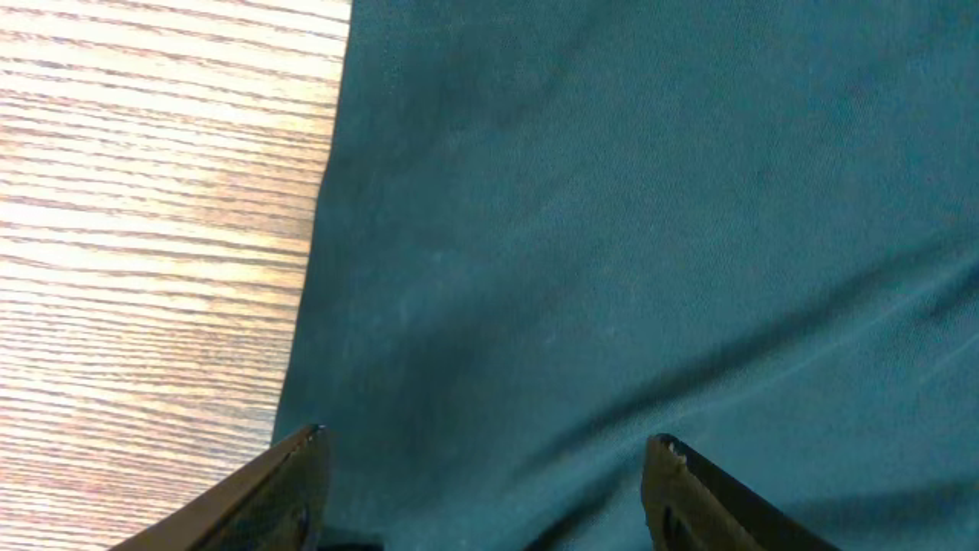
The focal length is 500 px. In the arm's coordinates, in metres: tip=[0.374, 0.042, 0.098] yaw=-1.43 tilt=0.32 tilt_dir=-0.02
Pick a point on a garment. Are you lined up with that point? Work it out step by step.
Garment: at (647, 236)
Going straight down, the gripper lands at: (475, 323)
Error right in the image ≈ 0.069 m
Error up in the image ≈ 0.035 m
Image right, in the arm's axes = (cos(yaw), sin(yaw)) = (cos(-1.43), sin(-1.43)) = (0.140, -0.990)
Image up, in the arm's axes = (-sin(yaw), cos(yaw)) = (0.990, 0.140)
Move = error right × image right + error up × image up = 0.069 × (0.140, -0.990) + 0.035 × (0.990, 0.140) = (0.044, -0.063) m
Target = tip + move = (0.374, 0.042) + (0.044, -0.063) = (0.418, -0.021) m
Distance to move = √(0.044² + (-0.063)²) = 0.077 m
Lined up (within 0.02 m)? 0.077 ≥ 0.02, so no
